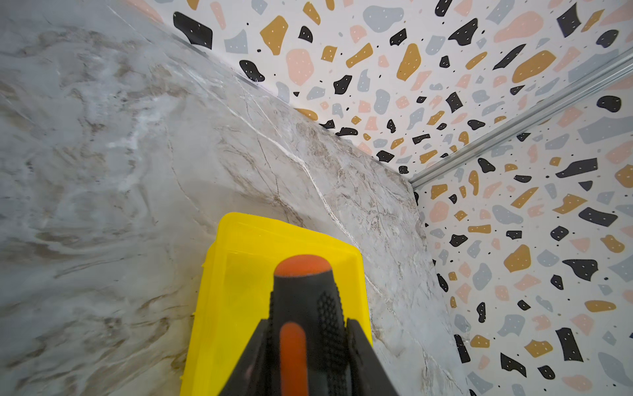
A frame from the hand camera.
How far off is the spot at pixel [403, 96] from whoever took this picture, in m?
0.48 meters.
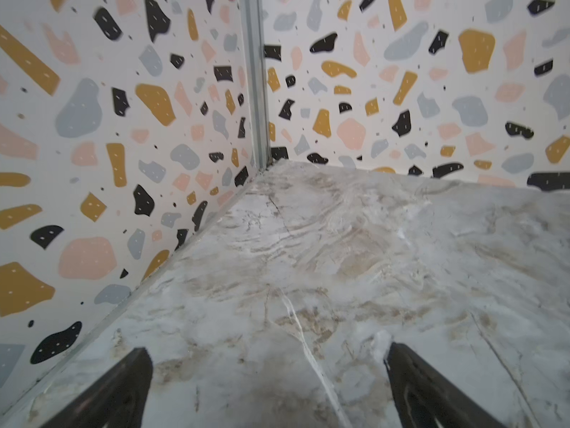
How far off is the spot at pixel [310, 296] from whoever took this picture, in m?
0.26 meters.
